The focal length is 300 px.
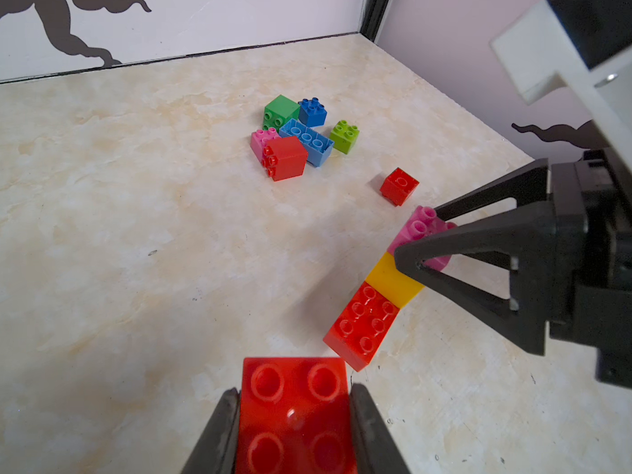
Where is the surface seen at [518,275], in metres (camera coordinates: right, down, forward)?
(0.091, 0.016, 0.146)

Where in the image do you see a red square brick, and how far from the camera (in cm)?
[295,427], 8.2 cm

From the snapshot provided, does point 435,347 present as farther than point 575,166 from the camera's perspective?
Yes

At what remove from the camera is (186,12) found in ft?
1.492

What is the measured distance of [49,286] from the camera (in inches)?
8.60

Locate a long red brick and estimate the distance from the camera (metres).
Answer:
(363, 326), 0.211 metres

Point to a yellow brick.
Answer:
[396,278]

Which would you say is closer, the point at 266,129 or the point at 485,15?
the point at 266,129

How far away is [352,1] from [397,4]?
0.099 metres

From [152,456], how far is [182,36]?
0.532m

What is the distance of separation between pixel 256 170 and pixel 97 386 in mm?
244

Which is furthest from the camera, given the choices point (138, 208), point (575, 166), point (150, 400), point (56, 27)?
point (56, 27)

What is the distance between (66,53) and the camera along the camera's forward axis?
1.246ft

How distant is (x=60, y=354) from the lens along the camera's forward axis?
0.645 feet

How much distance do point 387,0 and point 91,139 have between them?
2.186 feet

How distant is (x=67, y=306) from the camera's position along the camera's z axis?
0.214 metres

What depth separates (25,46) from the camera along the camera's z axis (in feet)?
1.144

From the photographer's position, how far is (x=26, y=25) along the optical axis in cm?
33.9

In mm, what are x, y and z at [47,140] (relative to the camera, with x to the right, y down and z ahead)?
(-285, -96, 294)

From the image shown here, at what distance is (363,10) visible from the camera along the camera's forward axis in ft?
2.321
